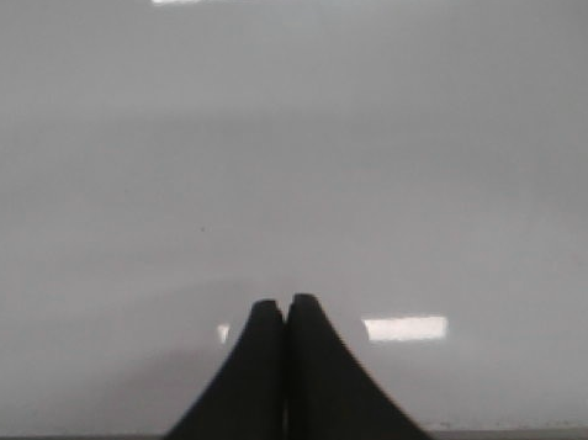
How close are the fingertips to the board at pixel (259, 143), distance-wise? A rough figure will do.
approx. 6 centimeters
